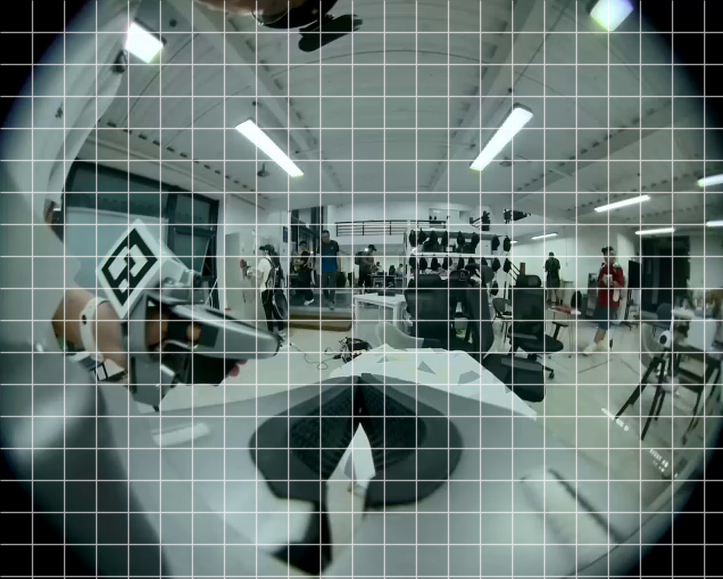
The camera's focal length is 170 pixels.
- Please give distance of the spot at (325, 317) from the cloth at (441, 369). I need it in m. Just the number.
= 3.03
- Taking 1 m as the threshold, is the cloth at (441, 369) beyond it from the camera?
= no
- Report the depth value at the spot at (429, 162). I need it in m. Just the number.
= 2.29
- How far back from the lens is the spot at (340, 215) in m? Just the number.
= 5.59
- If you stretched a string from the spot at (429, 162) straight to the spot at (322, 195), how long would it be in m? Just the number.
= 2.28
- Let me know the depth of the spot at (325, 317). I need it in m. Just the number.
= 3.45
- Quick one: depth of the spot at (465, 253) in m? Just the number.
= 2.79
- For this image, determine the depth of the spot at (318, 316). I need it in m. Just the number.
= 3.47
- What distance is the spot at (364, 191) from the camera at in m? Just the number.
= 3.38
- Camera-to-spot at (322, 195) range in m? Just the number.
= 3.47
